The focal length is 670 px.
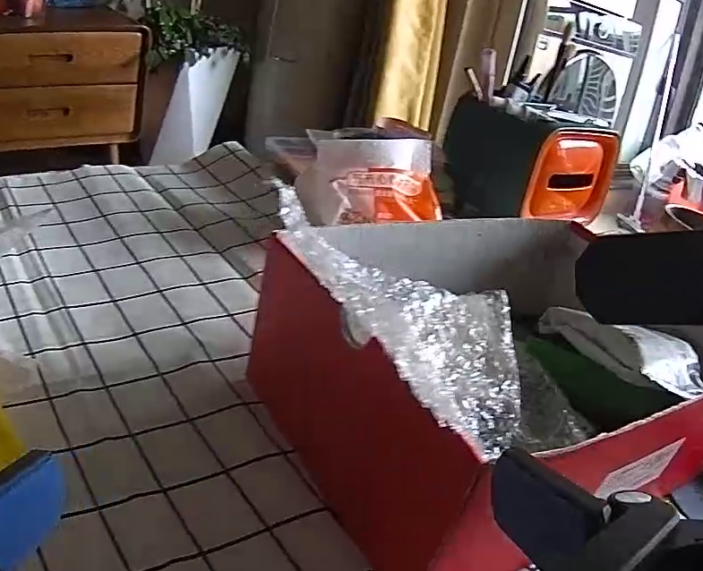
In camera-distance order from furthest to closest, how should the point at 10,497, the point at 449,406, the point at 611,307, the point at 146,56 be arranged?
the point at 146,56, the point at 449,406, the point at 611,307, the point at 10,497

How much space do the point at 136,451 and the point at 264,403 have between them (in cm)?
8.8

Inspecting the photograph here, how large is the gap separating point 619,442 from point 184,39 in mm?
1632

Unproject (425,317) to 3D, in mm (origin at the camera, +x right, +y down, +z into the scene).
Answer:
(42, 18, 374)

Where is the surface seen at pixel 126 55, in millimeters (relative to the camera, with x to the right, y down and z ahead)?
(-564, -594, 1577)

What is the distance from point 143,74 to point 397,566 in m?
1.610

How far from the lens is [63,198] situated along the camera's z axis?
597 mm

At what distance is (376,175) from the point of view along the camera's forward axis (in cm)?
58.6

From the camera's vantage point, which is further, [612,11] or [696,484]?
[612,11]

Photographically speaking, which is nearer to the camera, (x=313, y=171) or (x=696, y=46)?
(x=313, y=171)

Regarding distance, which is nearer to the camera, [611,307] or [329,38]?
[611,307]

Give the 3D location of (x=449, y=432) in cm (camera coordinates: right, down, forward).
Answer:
(3.9, 5.7, 25.7)

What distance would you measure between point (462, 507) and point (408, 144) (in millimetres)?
418

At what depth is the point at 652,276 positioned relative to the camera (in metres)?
0.127

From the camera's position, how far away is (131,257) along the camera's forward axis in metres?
0.526

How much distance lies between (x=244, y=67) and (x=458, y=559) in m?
1.831

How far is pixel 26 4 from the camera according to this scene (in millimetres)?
1468

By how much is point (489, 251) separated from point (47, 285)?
330mm

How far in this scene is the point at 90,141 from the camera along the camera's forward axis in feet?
5.382

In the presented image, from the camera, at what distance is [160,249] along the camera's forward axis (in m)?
0.546

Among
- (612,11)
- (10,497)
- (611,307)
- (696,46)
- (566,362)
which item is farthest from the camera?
(696,46)

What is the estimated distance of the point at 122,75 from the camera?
1598 millimetres

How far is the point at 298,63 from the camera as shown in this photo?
6.016ft
